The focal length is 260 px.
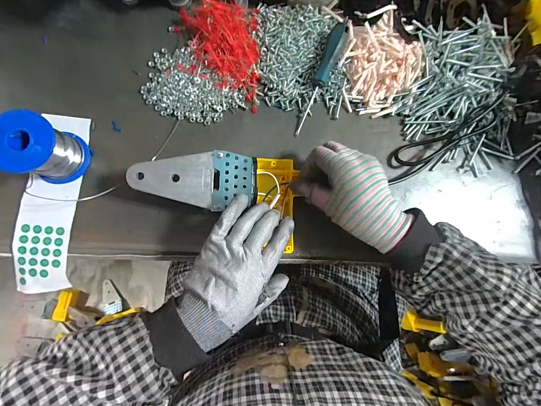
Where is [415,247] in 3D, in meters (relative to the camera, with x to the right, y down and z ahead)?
(0.143, 0.044, 0.254)

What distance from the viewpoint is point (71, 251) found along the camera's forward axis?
314mm

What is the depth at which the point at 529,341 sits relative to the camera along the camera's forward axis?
22.7 cm

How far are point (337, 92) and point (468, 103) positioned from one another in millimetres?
185

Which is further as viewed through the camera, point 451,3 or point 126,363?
point 451,3

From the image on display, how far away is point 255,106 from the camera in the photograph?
351 mm

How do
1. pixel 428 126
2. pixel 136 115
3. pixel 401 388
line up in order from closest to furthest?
1. pixel 401 388
2. pixel 136 115
3. pixel 428 126

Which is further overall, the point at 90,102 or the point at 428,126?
the point at 428,126

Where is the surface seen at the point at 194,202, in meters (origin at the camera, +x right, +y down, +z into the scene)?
(-0.085, -0.001, 0.291)

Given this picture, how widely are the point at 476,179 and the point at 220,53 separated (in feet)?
1.311

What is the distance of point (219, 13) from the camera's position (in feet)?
1.094

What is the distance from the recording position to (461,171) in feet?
1.217

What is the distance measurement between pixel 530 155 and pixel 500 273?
0.275 m

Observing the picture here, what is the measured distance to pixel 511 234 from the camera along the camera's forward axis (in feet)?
1.232

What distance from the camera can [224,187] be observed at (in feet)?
0.973

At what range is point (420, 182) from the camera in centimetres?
36.2

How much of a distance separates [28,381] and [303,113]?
0.387 meters

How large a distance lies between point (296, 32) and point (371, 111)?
0.495 ft

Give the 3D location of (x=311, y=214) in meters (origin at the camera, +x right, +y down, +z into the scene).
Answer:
(0.055, 0.015, 0.343)

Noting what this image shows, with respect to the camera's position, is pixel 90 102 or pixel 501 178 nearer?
pixel 90 102

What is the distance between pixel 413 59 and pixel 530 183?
0.255 meters

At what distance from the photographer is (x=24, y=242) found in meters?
0.309

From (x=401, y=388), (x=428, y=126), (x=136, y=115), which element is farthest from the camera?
(x=428, y=126)
